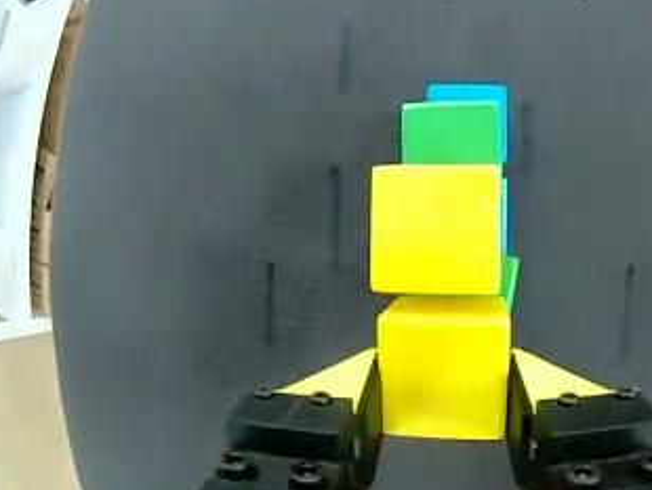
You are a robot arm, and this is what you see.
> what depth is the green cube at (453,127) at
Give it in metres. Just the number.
0.125
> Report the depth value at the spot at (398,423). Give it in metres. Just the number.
0.104
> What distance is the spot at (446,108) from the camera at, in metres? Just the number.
0.126
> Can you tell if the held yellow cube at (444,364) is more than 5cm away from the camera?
Yep
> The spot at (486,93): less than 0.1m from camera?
Nope
